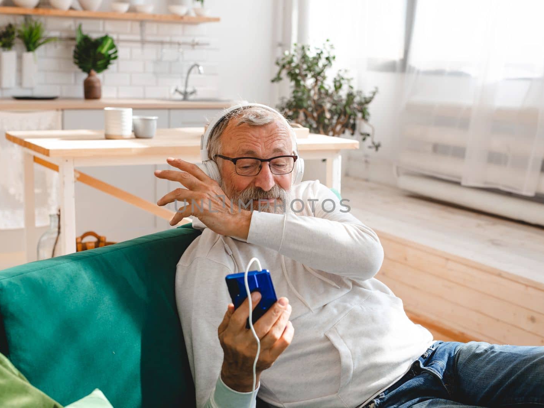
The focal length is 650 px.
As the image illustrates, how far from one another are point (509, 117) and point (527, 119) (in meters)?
0.14

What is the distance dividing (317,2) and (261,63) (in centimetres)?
72

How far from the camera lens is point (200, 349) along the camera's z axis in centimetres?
141

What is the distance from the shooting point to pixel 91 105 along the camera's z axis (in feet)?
13.9

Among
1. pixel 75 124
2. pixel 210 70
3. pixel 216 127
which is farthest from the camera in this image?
pixel 210 70

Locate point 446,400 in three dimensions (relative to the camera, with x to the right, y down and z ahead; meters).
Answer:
(0.41, 0.46, 1.52)

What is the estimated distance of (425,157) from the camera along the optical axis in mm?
4534

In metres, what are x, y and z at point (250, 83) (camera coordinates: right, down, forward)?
(-0.20, -1.08, 5.78)

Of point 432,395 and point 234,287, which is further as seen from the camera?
point 432,395

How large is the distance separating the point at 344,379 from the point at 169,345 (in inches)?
16.1

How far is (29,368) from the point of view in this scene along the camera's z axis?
1.22 meters

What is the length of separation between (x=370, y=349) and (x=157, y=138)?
1.61m

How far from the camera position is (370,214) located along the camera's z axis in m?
4.20

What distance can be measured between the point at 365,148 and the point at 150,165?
6.38ft

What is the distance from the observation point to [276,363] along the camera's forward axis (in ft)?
4.97

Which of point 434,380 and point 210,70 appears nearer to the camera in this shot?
point 434,380

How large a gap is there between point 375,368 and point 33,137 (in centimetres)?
190

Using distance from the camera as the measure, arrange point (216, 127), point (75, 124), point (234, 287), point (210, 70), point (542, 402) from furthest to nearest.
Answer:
point (210, 70) > point (75, 124) > point (216, 127) > point (542, 402) > point (234, 287)

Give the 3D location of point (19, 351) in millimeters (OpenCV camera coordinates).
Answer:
(-481, 281, 1223)

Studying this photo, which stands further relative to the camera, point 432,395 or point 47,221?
point 47,221

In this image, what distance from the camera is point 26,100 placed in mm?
4293

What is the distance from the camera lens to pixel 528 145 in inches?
148

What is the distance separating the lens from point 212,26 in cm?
552
